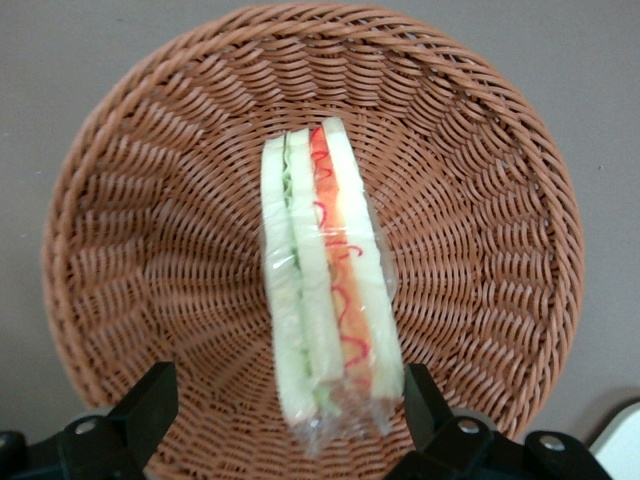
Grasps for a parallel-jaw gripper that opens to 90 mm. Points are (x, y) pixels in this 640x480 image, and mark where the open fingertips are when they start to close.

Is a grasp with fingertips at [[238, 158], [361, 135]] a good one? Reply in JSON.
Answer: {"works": false, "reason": "off_balance"}

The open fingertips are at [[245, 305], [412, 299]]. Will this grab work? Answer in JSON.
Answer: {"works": true}

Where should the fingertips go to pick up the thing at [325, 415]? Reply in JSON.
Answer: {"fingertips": [[240, 274], [405, 237]]}

